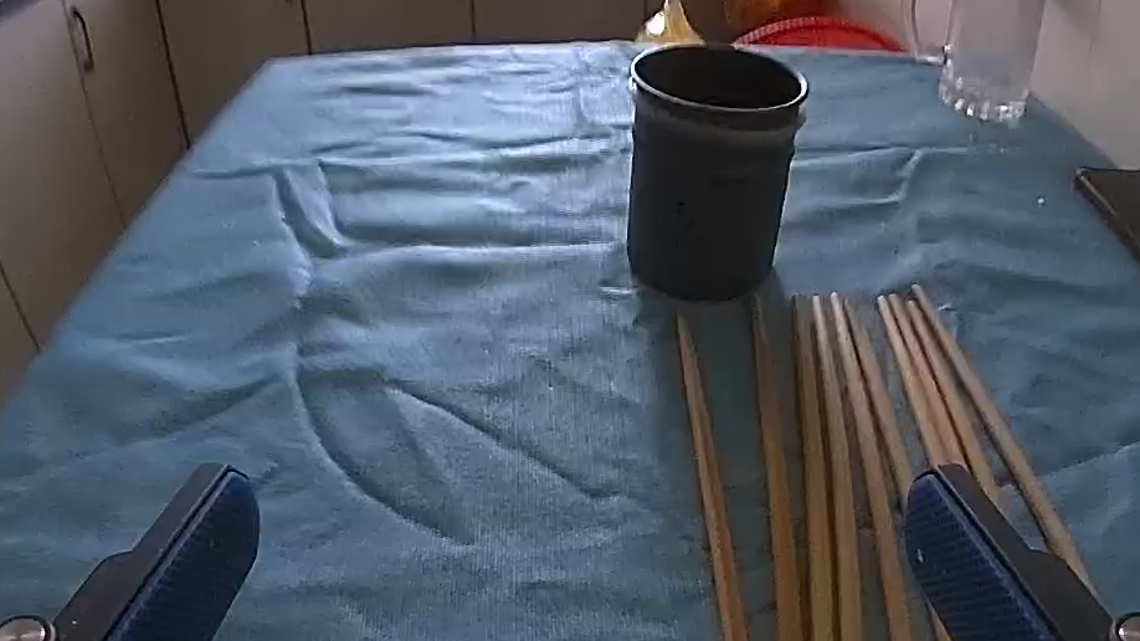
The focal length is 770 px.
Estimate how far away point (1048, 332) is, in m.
0.335
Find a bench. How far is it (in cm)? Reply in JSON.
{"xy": [405, 478], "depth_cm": 26.7}
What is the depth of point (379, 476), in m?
0.267
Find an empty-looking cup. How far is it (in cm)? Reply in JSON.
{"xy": [712, 180], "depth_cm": 32.3}
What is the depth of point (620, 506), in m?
0.260
